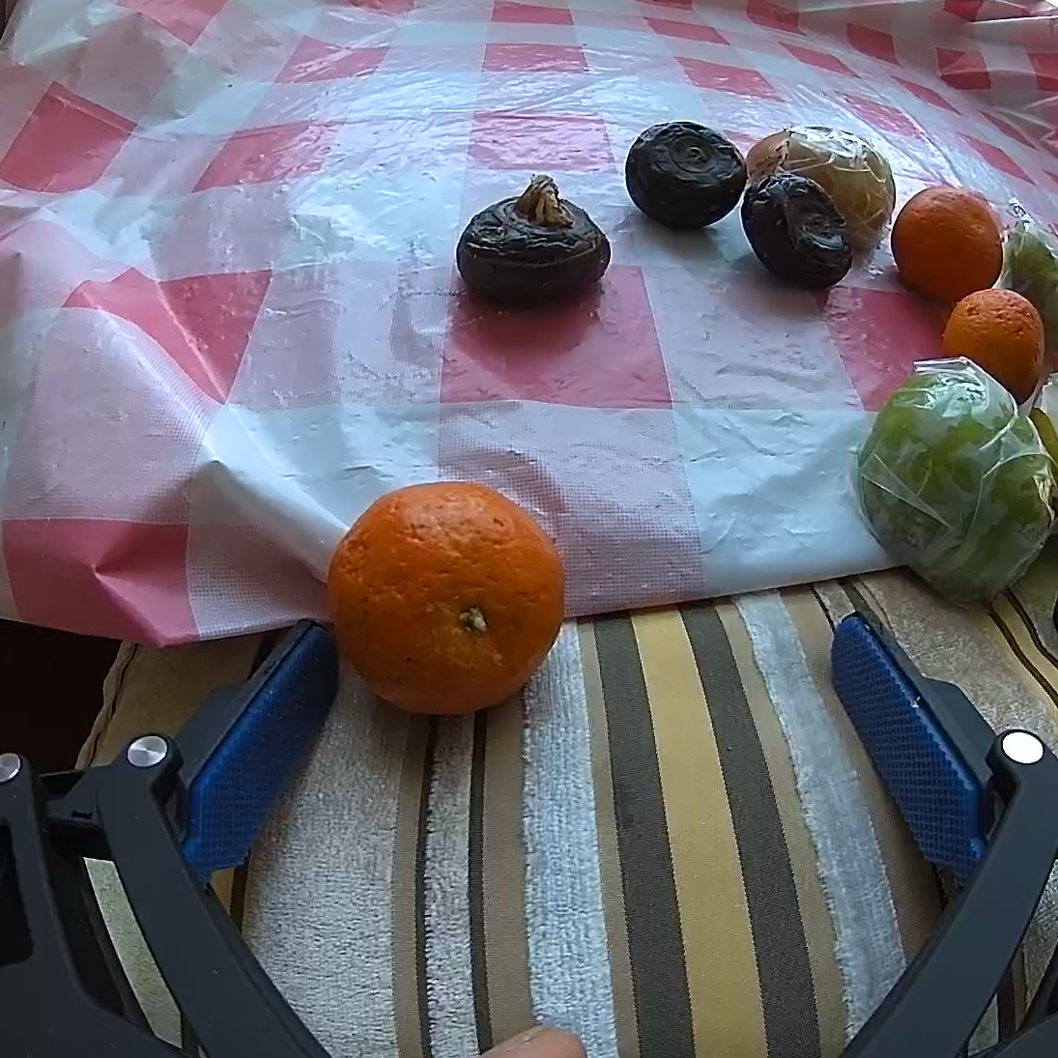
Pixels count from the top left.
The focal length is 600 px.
If the red-checked plastic cloth @ [192, 320] stays put, which way does the orange @ [444, 582] go to reach it, right or left? Return JSON. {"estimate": "left"}
Which horizontal direction in the frame leads the orange @ [444, 582] to the striped cushion @ [665, 856]? Return JSON. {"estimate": "right"}
The orange @ [444, 582] stays where it is. Does the red-checked plastic cloth @ [192, 320] need to move up or down in the image to get there? Return JSON. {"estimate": "down"}
Is the width of the orange @ [444, 582] shorter than 0.71 inches? Return JSON. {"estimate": false}
Does the striped cushion @ [665, 856] need to move down or up in the image so that it reaches the orange @ [444, 582]? Return JSON. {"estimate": "up"}
Relative to the red-checked plastic cloth @ [192, 320], is the orange @ [444, 582] closer to or farther from the camera? Return JSON. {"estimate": "closer"}
Toward the red-checked plastic cloth @ [192, 320]: does the striped cushion @ [665, 856] go closer to the camera or farther from the camera? Return JSON. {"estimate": "farther"}
